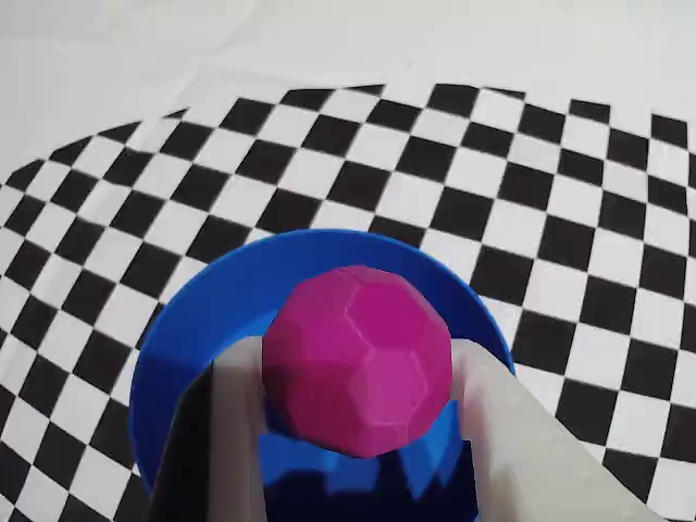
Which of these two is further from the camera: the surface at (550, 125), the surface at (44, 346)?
the surface at (550, 125)

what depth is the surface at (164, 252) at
8.4 in

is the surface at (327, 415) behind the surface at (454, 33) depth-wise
no

